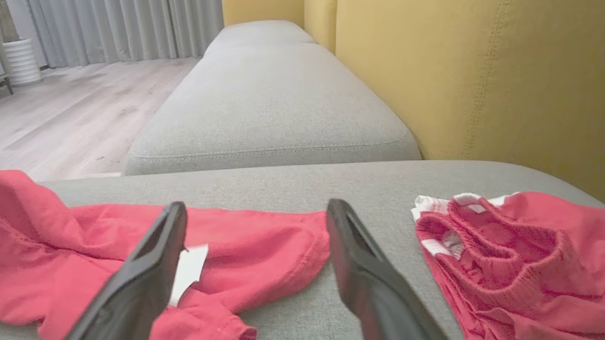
Point (592,11) has a depth from the camera of 486mm.
distance from point (510,325) to point (492,86) is roughly 413mm
Along the camera's viewing axis, point (59,22) is 3259mm out.
Point (218,175) is at a depth of 428mm.
From the viewpoint of this photo, point (510,325) is 221mm away.
Depth comparison of point (492,86) and point (517,250): the farther is point (492,86).
